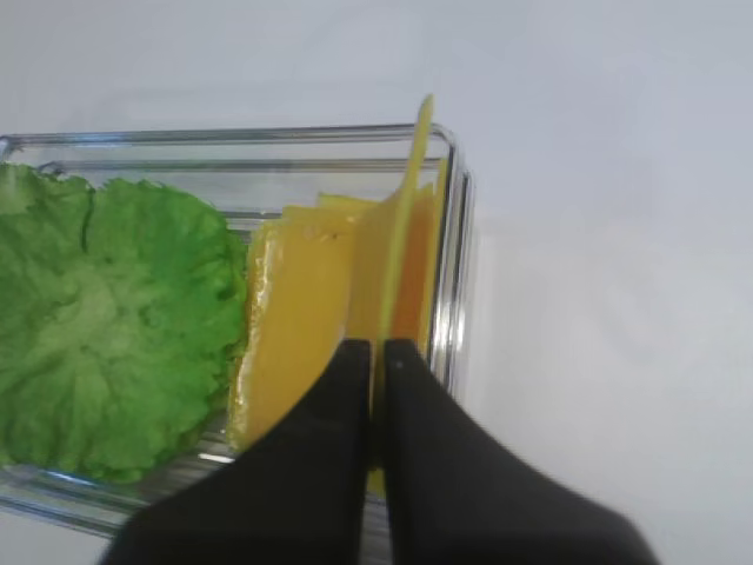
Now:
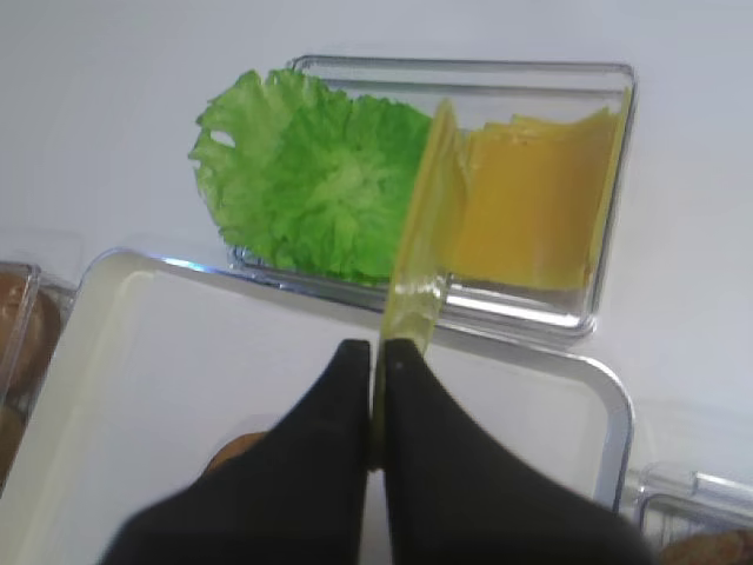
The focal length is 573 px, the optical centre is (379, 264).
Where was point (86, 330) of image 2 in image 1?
out of view
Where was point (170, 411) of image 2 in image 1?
out of view
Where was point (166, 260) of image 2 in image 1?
out of view
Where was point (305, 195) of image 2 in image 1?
[21, 350]
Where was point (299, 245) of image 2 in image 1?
[18, 430]
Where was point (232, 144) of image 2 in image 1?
out of view
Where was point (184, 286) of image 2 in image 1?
out of view
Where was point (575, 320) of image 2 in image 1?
hidden
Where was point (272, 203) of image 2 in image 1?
out of view
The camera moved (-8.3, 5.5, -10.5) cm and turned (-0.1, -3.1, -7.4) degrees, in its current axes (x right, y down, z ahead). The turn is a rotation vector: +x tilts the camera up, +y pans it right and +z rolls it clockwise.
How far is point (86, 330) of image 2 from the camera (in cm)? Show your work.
Match in image 1: out of view, so can't triangulate
Depth: about 41.3 cm
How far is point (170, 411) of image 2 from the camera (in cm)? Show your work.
Match in image 1: out of view, so can't triangulate
Depth: about 38.5 cm
